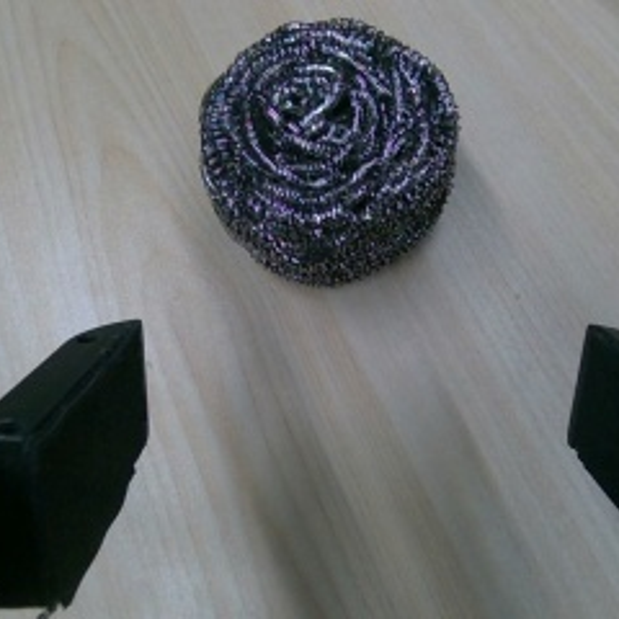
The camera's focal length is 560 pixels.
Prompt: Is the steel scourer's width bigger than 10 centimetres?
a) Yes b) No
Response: b

